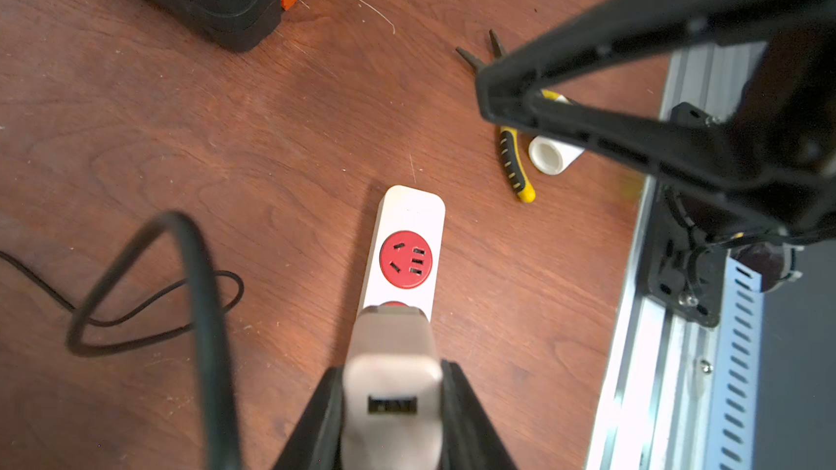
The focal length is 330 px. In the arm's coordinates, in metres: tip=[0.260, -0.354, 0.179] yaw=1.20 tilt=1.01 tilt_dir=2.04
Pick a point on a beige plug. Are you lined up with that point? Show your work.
Beige plug: at (392, 399)
Spot straight below the gripper: (395, 373)
Offset right in the image ≈ -0.009 m
Offset up in the image ≈ -0.002 m
Image right, in the arm's axes = (cos(yaw), sin(yaw)) = (cos(1.20), sin(1.20)) = (0.362, 0.932)
Image up, in the arm's axes = (-sin(yaw), cos(yaw)) = (-0.932, 0.362)
Move = offset right * image right + offset up * image up = -0.009 * (0.362, 0.932) + (-0.002) * (-0.932, 0.362) = (-0.001, -0.009) m
New position = tip + move = (0.260, -0.354) + (-0.001, -0.009) = (0.259, -0.363) m
Distance to move = sqrt((-0.001)^2 + (-0.009)^2) = 0.009 m
Lined up (within 0.02 m)? 0.009 < 0.02, so yes
